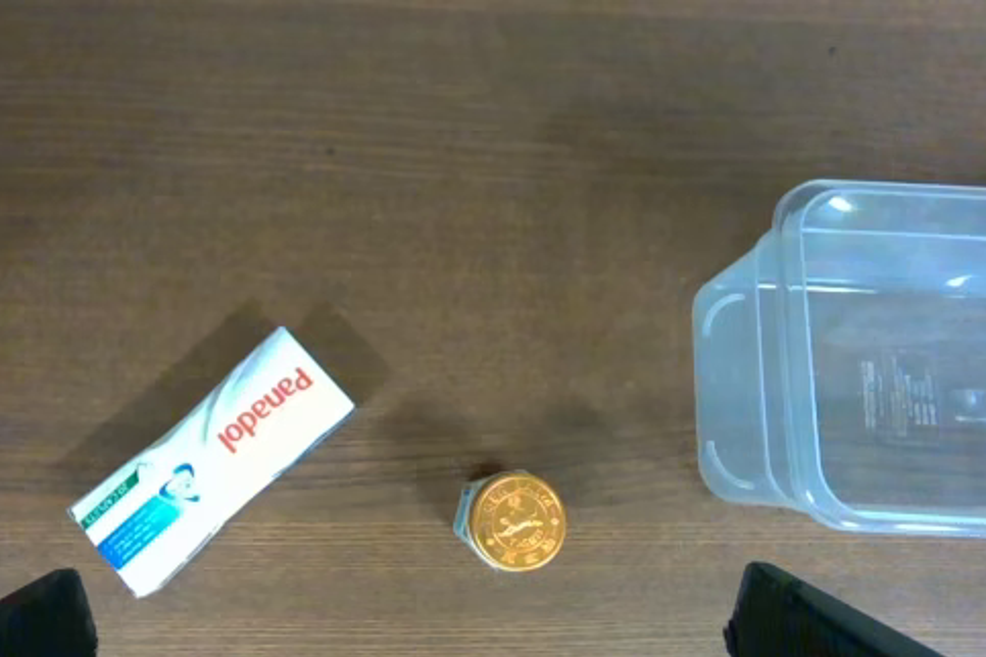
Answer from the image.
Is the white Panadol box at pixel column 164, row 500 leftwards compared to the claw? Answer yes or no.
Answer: Yes.
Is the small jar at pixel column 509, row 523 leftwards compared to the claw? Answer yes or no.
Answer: No.
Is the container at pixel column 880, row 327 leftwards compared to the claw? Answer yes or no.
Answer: No.
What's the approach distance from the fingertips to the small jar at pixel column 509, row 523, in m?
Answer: 0.143 metres.
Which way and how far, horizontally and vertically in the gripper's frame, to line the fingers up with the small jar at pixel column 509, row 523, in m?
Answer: Right 0.037 metres, down 0.102 metres.
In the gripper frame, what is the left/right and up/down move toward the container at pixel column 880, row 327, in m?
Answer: Right 0.245 metres, down 0.062 metres.
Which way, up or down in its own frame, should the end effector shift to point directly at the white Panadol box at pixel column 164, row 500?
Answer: Down.
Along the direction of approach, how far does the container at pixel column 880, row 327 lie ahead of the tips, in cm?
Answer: 25.3 centimetres.
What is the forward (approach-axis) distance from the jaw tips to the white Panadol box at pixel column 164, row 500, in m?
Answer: 0.155 metres.
